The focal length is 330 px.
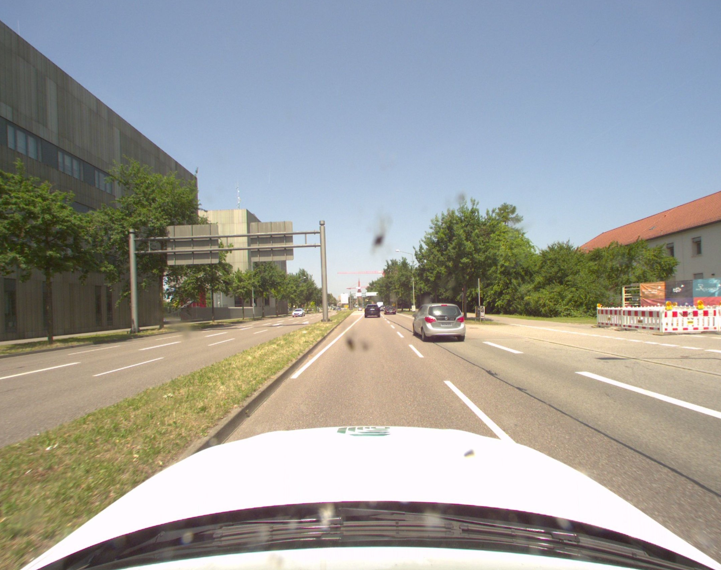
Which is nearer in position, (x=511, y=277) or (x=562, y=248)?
(x=562, y=248)

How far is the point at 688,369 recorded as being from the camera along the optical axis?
23.8ft

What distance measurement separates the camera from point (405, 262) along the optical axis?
189 feet

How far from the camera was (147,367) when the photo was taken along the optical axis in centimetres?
894

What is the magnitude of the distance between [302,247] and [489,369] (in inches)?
772

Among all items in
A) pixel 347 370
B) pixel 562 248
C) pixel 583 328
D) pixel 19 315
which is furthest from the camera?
pixel 562 248

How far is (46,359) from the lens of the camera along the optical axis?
42.2ft

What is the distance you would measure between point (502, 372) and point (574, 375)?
1.42 meters

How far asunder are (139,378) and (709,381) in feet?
38.1

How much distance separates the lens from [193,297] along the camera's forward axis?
108ft

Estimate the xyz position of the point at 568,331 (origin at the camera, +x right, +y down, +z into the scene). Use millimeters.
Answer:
(10251, 2301, 15990)

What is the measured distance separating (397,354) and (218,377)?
5.54m

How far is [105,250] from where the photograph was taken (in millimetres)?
25480

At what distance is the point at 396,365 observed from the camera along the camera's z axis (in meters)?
8.09

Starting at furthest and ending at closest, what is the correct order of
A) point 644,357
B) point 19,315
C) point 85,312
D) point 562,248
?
point 562,248, point 85,312, point 19,315, point 644,357

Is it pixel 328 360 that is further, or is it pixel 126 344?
pixel 126 344

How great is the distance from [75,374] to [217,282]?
30.4 m

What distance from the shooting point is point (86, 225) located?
57.8 ft

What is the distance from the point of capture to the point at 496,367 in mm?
7633

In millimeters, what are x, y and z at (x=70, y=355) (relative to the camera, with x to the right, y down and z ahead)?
(-12146, 2947, 13457)

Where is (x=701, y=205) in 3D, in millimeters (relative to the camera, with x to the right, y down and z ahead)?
(37445, -8528, 36371)

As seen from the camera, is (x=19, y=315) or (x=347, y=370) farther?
(x=19, y=315)

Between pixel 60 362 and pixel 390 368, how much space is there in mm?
12176
